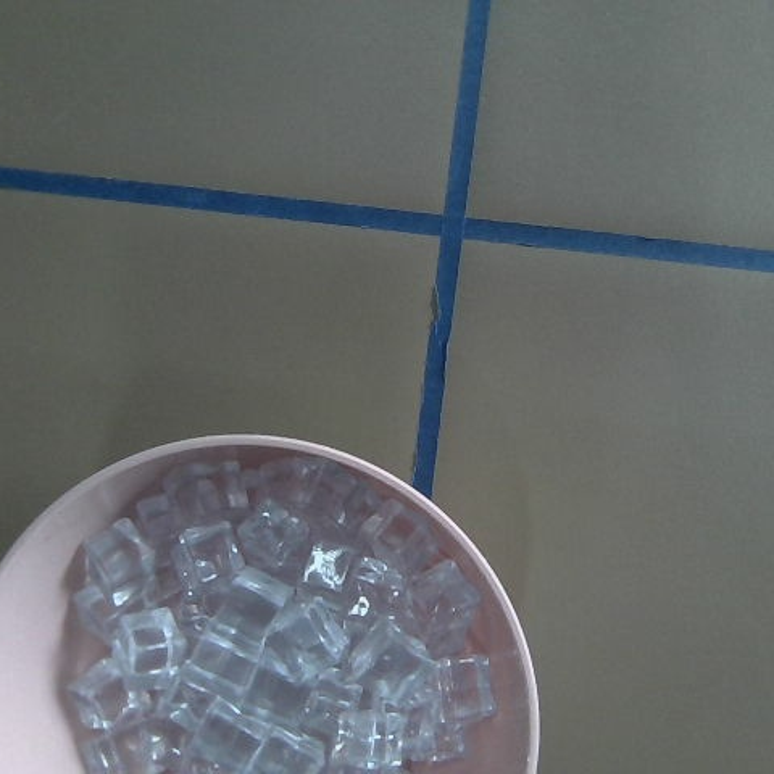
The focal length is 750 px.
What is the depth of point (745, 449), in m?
0.347
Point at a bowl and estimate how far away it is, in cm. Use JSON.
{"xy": [28, 644], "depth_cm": 28.3}
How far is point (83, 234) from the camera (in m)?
0.353
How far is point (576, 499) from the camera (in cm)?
34.8
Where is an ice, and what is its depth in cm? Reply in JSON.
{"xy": [121, 560], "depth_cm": 29.1}
